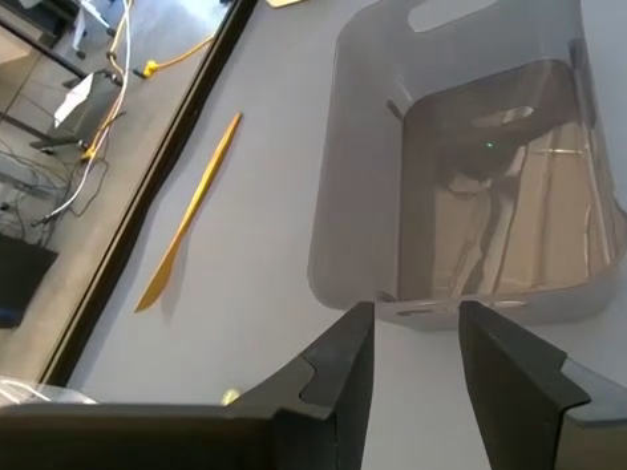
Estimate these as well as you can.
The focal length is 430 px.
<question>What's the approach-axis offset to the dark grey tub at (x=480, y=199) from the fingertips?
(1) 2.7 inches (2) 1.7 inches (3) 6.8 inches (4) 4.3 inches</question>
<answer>(3)</answer>
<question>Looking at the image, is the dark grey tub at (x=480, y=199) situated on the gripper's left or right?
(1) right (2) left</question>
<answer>(1)</answer>
